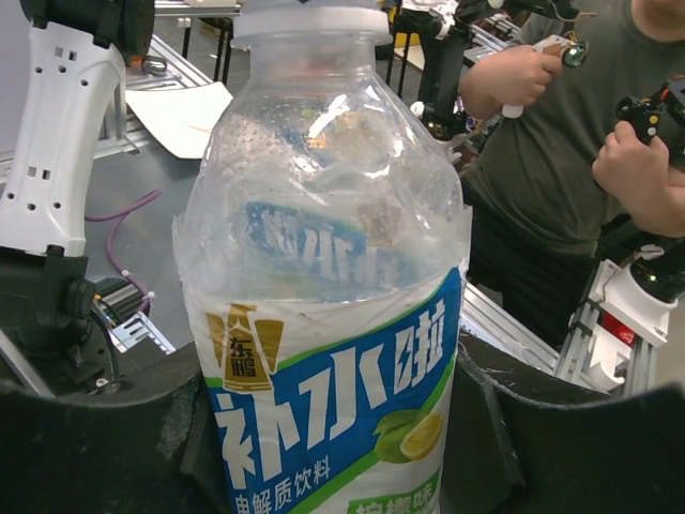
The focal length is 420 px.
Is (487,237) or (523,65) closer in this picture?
(523,65)

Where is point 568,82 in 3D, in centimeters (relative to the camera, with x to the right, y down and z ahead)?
(44.0, -35.0, 81.8)

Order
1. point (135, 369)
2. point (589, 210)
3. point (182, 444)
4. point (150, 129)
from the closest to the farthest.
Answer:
point (182, 444), point (135, 369), point (150, 129), point (589, 210)

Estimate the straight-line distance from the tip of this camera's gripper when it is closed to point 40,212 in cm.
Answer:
33.9

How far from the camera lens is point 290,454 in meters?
0.084

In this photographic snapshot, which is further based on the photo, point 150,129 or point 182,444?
point 150,129

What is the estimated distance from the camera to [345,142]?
8.5 centimetres

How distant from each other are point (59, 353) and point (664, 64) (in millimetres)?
1014

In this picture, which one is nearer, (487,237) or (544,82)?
(544,82)

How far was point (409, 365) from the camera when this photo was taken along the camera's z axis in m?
0.083

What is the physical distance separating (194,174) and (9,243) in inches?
15.08

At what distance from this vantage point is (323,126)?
0.086 meters

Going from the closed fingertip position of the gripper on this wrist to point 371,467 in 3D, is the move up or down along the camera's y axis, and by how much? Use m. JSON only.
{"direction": "down", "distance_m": 0.026}

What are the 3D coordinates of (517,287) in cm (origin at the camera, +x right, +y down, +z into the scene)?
(38.7, 6.2, 94.3)

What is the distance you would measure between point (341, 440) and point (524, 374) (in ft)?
0.129

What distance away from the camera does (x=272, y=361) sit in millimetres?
78

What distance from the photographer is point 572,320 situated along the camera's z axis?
2.600 ft

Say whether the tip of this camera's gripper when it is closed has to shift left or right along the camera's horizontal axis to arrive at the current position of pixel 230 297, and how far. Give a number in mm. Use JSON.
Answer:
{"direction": "left", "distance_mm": 20}

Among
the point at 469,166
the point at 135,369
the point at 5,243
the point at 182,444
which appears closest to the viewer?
the point at 182,444

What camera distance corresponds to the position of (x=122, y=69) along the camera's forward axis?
388 mm

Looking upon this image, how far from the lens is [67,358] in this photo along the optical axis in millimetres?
437

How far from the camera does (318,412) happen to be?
8.2cm

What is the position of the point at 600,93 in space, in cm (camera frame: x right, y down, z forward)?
(48.9, -31.9, 79.4)

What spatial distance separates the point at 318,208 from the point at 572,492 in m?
0.059

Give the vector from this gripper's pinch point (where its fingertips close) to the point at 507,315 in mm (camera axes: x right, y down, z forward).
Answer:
(290, 80, 593)

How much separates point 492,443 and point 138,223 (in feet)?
2.050

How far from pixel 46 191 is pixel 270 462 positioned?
14.92 inches
